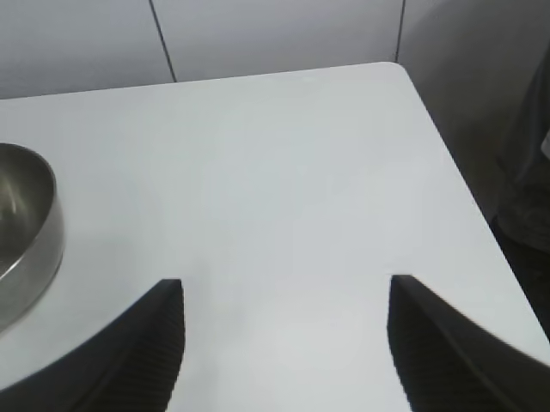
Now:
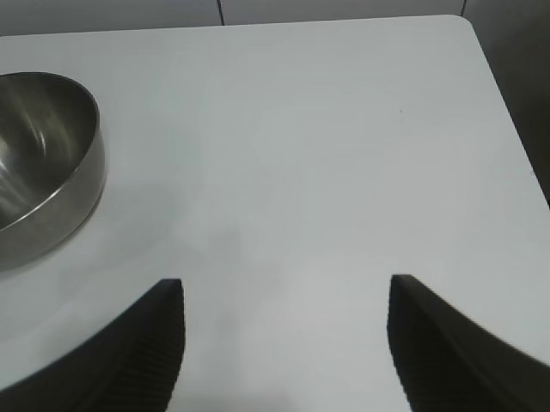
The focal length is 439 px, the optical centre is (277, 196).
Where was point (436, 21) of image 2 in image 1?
[373, 68]
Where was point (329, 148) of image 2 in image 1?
[286, 192]
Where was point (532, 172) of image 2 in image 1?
[473, 201]
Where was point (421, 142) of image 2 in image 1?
[371, 180]
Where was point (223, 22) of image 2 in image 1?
[174, 79]
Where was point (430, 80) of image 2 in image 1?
[373, 122]
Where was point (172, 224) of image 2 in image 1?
[136, 282]
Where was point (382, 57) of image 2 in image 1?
[328, 104]
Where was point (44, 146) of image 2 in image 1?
[1, 219]
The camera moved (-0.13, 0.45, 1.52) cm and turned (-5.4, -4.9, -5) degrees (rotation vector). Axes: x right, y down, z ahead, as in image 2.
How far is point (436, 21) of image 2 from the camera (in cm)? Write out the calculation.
Same point in image 1: (373, 68)
Lens distortion: small
Without the rotation = (373, 68) rotated by (5.4, 4.9, 5) degrees = (430, 29)
Parallax in y = 29 - 21 = 8 px, too small to triangulate
Depth by eye ≈ 61.6 cm
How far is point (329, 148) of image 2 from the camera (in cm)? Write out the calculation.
Same point in image 1: (286, 192)
Lens distortion: small
Without the rotation = (286, 192) rotated by (5.4, 4.9, 5) degrees = (326, 153)
Parallax in y = 153 - 148 = 5 px, too small to triangulate
Depth by eye ≈ 45.4 cm
